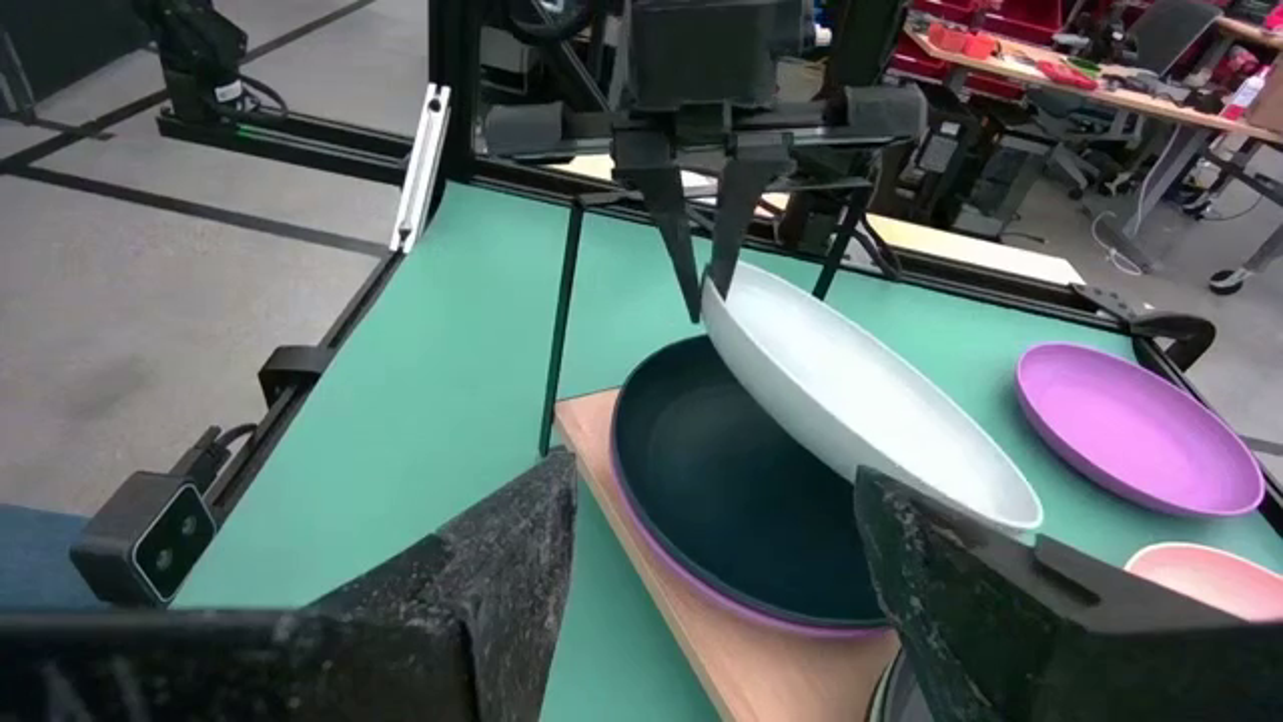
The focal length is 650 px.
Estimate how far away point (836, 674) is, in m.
0.295
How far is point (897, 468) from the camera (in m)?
0.230
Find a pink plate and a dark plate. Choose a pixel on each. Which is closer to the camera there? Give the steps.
Pink plate: at (1195, 570), depth ≈ 43.3 cm
Dark plate: at (742, 504), depth ≈ 33.3 cm
Compare the depths: 33.3 < 43.3
Closer: dark plate
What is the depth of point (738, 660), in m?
0.291
